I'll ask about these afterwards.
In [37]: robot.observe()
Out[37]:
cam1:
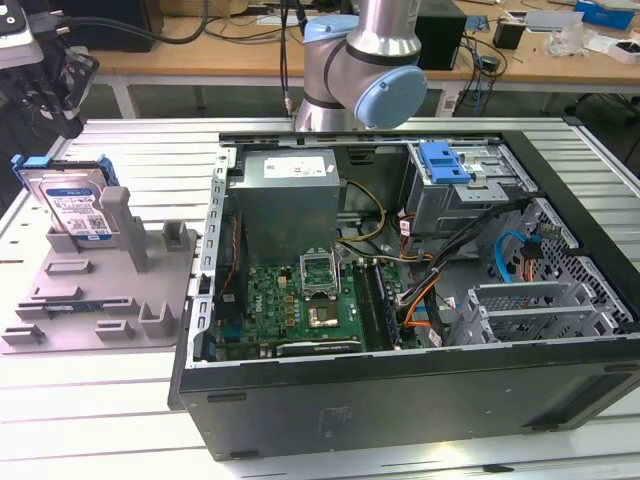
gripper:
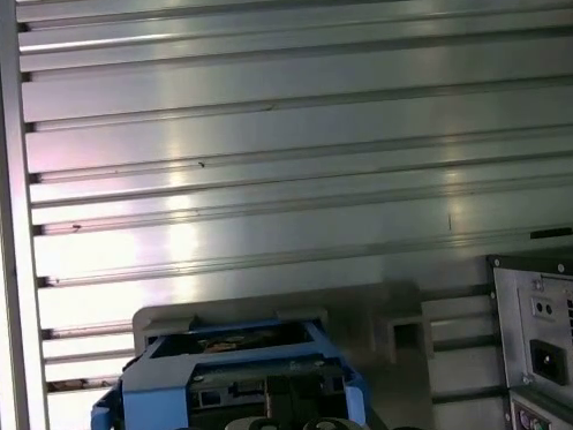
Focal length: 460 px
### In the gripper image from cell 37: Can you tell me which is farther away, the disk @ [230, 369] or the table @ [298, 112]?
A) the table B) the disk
A) the table

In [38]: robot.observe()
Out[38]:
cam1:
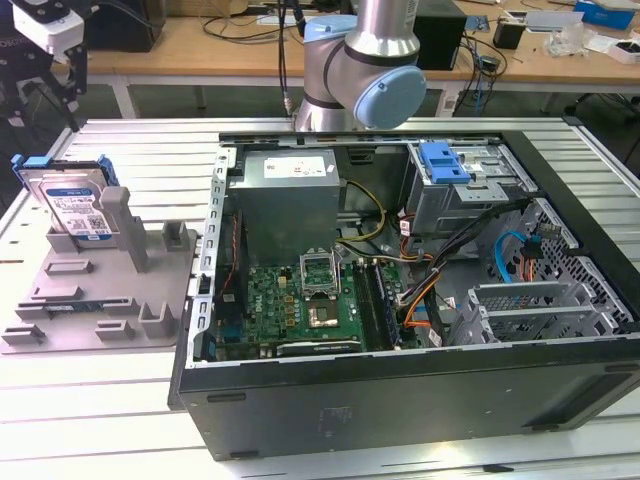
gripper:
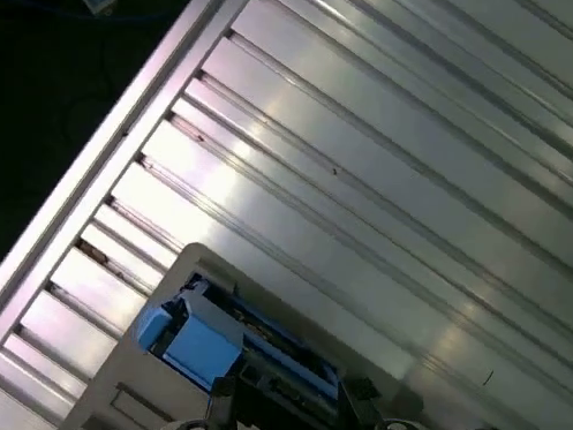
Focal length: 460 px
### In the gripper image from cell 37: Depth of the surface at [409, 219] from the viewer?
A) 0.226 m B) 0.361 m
B) 0.361 m

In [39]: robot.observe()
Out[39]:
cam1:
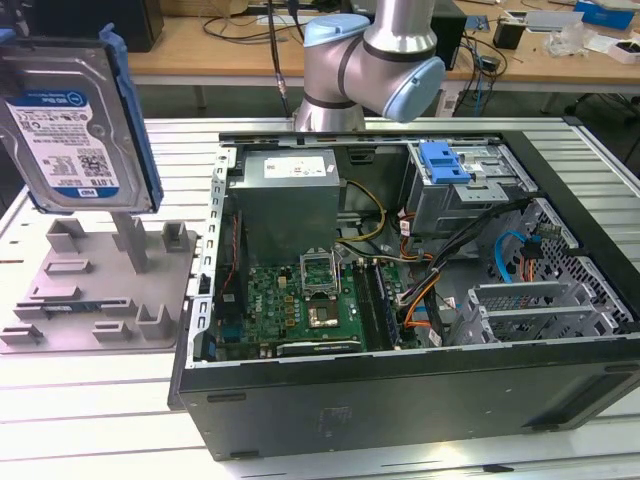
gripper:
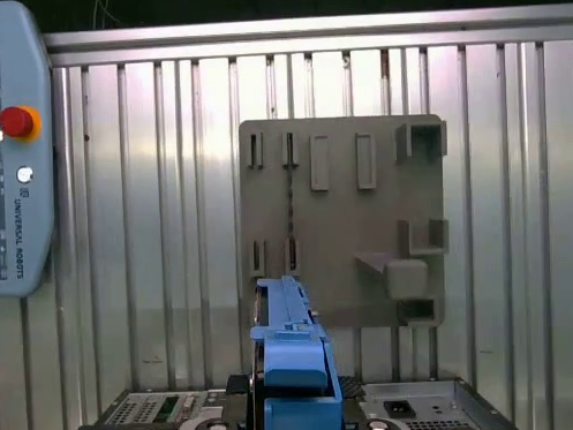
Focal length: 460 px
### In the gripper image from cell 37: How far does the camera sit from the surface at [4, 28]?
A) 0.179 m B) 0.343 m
B) 0.343 m

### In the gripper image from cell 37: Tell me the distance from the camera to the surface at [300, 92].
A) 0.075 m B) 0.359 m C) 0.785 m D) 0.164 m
B) 0.359 m

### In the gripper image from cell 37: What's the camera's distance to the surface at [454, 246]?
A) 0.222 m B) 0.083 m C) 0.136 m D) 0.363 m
D) 0.363 m

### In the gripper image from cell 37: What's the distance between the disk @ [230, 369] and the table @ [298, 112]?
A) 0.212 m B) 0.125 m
A) 0.212 m

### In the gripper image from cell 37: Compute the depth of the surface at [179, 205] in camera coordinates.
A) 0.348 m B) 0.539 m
A) 0.348 m

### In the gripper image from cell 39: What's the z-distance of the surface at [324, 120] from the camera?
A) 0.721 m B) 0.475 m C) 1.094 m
B) 0.475 m

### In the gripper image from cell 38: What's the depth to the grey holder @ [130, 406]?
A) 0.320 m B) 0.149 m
A) 0.320 m

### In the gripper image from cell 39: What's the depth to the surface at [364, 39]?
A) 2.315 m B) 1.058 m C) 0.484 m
C) 0.484 m

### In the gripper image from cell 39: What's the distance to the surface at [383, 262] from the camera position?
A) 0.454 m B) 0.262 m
A) 0.454 m

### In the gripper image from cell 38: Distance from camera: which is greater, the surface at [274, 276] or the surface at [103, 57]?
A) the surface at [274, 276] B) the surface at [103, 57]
B) the surface at [103, 57]

